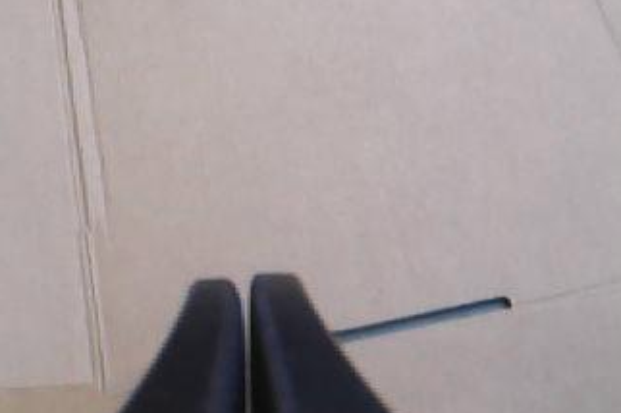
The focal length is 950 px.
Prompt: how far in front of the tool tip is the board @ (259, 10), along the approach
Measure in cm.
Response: 20.2 centimeters

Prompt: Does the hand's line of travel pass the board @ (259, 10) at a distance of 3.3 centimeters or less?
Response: yes

